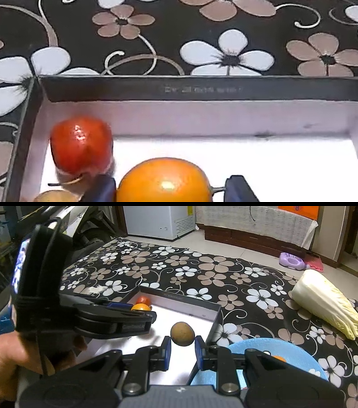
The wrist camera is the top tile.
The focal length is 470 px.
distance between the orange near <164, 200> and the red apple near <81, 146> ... 73mm.
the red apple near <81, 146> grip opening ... 29mm.
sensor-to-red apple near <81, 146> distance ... 209mm.
